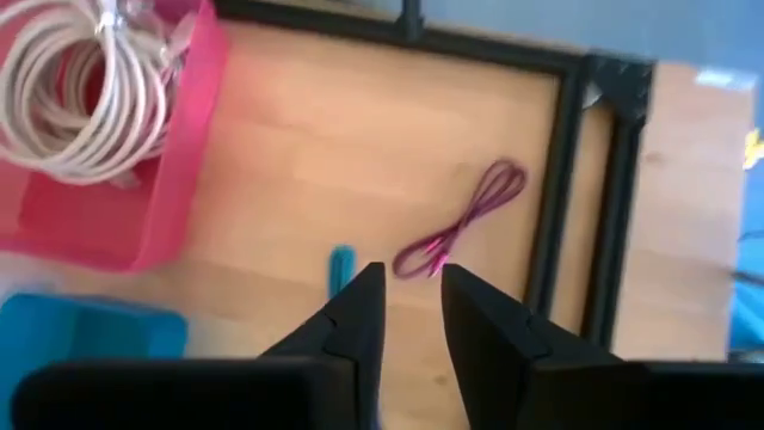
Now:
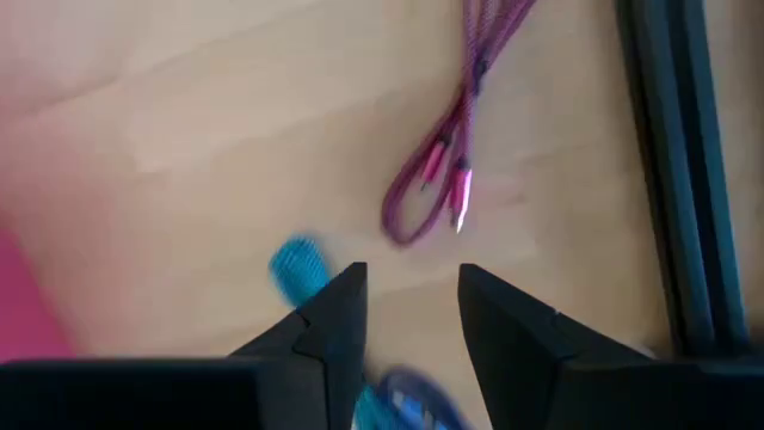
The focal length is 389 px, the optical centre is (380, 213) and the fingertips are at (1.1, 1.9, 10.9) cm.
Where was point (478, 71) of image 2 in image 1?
[469, 217]
